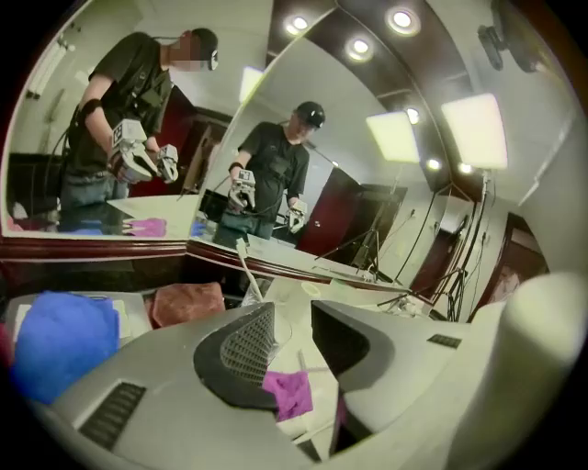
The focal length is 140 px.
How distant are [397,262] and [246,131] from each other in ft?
7.41

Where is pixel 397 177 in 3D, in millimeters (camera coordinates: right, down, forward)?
(833, -432, 877)

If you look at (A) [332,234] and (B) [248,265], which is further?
(A) [332,234]

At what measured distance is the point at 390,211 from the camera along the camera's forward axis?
1539mm

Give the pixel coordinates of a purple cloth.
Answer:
[289, 393]

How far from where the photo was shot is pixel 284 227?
2.79m

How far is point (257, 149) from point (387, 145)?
0.93 m

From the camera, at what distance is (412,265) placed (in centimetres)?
115.2

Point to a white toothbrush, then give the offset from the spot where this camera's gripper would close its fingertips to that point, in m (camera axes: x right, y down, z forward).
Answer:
(244, 265), offset (-0.112, 0.022, 0.193)

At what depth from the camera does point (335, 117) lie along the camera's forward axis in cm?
118.9

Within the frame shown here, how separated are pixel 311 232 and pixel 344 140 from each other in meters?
1.32

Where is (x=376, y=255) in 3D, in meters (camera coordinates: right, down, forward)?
(0.605, 0.161, 0.877)

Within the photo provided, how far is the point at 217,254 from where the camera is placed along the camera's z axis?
29.7 centimetres

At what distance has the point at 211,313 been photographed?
0.752ft

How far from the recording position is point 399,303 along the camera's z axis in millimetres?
631

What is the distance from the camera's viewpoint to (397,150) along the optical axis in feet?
2.51

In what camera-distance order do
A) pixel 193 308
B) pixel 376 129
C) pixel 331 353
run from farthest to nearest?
pixel 376 129 → pixel 193 308 → pixel 331 353

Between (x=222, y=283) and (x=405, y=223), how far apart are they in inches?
71.77

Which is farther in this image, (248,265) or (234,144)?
(234,144)
